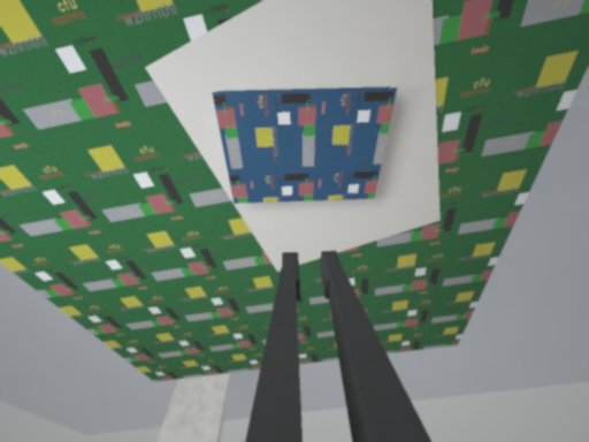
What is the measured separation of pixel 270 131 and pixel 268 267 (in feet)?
0.928

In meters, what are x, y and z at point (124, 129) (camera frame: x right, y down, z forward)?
(-0.239, -0.129, 0.313)

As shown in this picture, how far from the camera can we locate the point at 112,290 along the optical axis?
49.8cm

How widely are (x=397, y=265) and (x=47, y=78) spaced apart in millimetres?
633

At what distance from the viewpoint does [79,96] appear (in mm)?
289

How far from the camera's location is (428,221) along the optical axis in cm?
41.9

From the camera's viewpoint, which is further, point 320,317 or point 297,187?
point 320,317

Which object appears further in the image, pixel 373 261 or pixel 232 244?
pixel 373 261

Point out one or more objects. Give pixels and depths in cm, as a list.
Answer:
- book (304,142): 30.7 cm

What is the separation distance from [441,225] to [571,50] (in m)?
0.275

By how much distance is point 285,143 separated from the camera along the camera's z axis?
30.7 cm

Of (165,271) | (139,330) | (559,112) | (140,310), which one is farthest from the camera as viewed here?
(139,330)

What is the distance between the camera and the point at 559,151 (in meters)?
1.308

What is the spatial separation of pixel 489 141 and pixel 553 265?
2463 mm

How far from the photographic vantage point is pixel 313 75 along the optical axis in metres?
0.283

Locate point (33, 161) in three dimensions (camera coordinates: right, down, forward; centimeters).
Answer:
(-39.1, -8.9, 33.3)

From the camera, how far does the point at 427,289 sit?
0.535 m

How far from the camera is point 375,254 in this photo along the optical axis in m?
0.465
